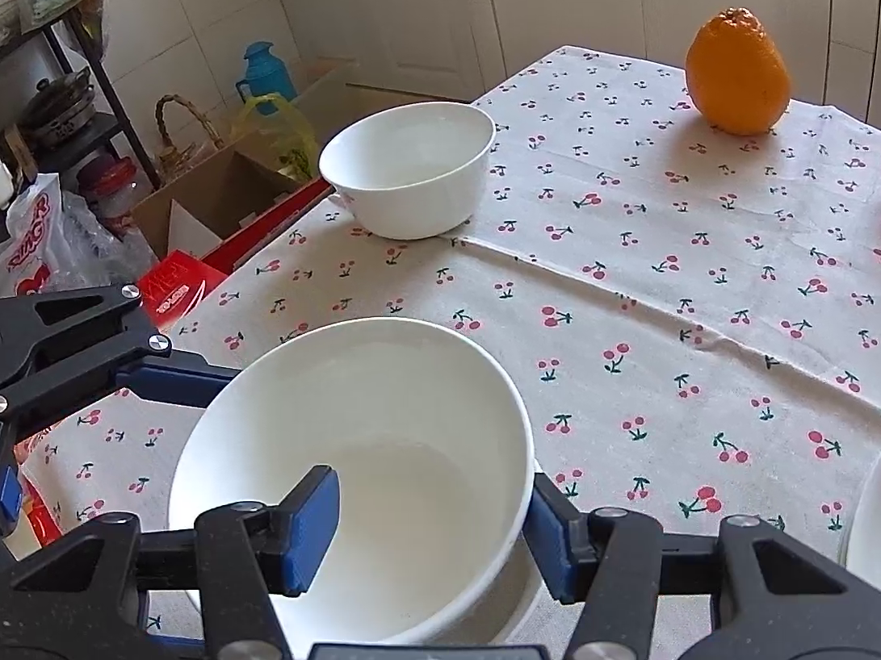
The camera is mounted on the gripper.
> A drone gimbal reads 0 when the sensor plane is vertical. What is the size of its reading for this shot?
45 degrees
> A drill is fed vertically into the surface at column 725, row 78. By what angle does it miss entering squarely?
80 degrees
